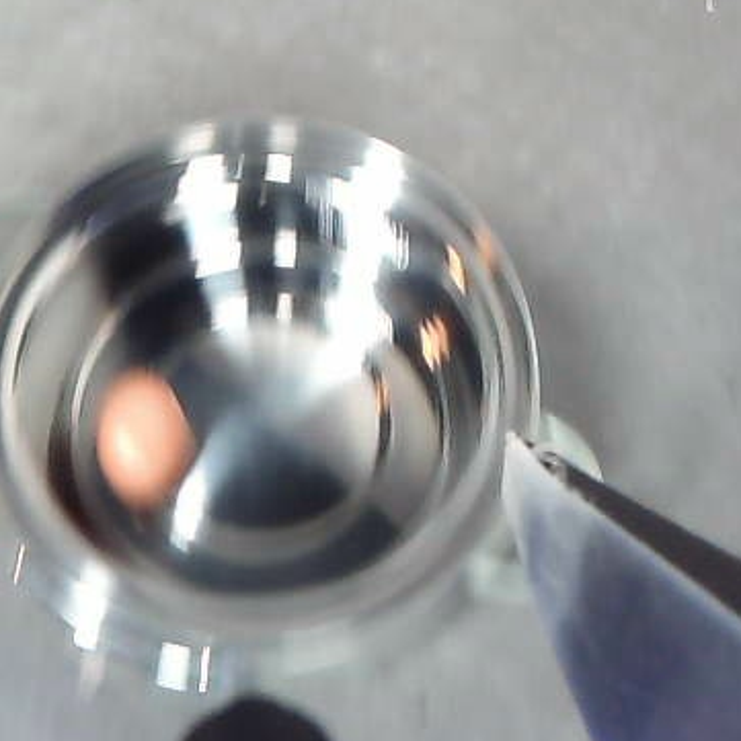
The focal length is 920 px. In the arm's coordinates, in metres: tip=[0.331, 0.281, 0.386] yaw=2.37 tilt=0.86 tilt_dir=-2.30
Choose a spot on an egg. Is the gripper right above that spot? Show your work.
Egg: pixel (144, 434)
Going straight down, the gripper lands at: (266, 655)
Gap right in the image ≈ -0.058 m
Gap up in the image ≈ 0.104 m
Image right, in the arm's axes = (cos(yaw), sin(yaw)) = (cos(2.37), sin(2.37)) = (-0.717, 0.697)
Image up, in the arm's axes = (-sin(yaw), cos(yaw)) = (-0.697, -0.717)
Move = gap right · image right + gap up · image up = -0.058 · (-0.717, 0.697) + 0.104 · (-0.697, -0.717) = (-0.031, -0.115) m
New position = tip + move = (0.331, 0.281) + (-0.031, -0.115) = (0.300, 0.166) m
Length of the move = √((-0.031)² + (-0.115)²) = 0.119 m
Lined up (within 0.02 m)? 0.119 ≥ 0.02, so no
